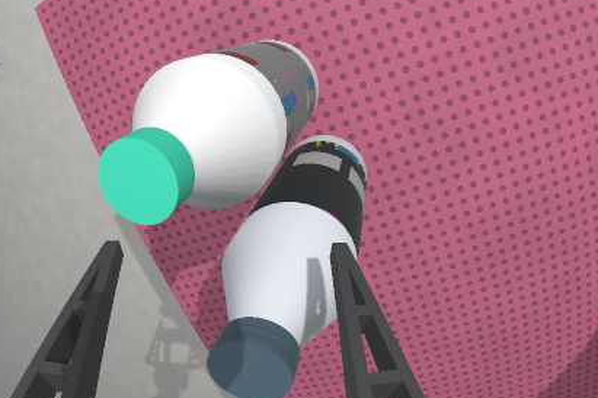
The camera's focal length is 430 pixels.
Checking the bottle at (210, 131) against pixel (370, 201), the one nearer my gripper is the bottle at (210, 131).
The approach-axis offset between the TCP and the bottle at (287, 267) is 0.01 meters.
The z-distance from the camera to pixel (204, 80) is 0.16 meters.
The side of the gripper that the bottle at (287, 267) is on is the right.
